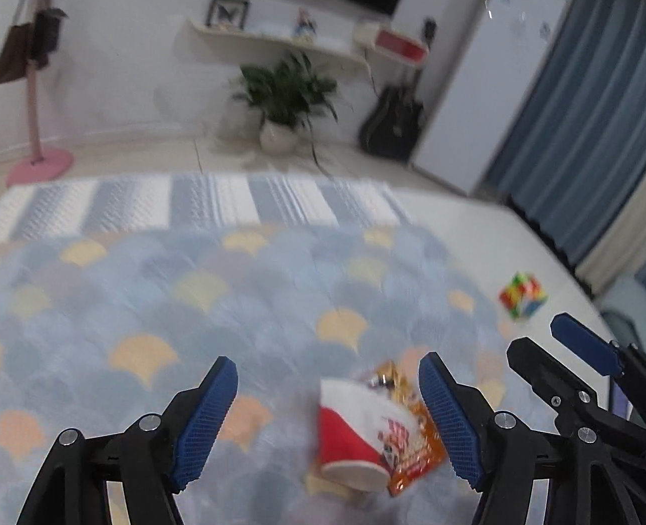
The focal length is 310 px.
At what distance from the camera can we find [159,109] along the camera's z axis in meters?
1.225

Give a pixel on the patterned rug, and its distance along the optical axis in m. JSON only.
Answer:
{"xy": [129, 311], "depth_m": 0.232}

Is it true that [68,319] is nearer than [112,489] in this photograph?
No

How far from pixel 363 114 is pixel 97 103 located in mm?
1515

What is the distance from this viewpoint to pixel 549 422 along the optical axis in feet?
0.889

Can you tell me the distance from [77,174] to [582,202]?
253.0cm

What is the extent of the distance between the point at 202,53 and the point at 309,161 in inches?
31.45

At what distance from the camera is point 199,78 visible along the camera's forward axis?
1.213m

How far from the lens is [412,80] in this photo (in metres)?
1.621

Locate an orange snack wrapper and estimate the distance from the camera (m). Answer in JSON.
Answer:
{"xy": [417, 444], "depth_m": 0.206}

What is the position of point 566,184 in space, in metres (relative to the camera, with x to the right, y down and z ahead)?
(1.433, -0.492, 1.367)

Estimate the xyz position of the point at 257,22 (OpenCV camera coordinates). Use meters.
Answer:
(-0.314, -1.142, 1.107)

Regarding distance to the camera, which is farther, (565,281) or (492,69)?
(492,69)

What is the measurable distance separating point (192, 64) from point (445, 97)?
1.395 meters

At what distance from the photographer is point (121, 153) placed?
3.739 feet

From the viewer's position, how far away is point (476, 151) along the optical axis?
1633mm

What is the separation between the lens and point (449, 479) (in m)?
0.201

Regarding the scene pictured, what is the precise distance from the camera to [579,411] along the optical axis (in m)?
0.079

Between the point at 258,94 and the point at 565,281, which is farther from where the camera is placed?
the point at 258,94
